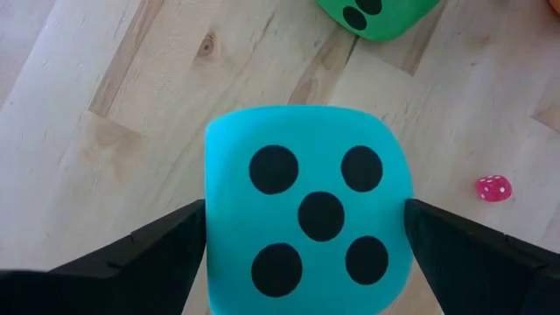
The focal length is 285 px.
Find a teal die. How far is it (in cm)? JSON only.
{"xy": [306, 210], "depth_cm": 9.9}
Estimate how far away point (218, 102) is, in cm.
17.8
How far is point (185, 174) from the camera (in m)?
0.177
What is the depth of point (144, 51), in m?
0.174
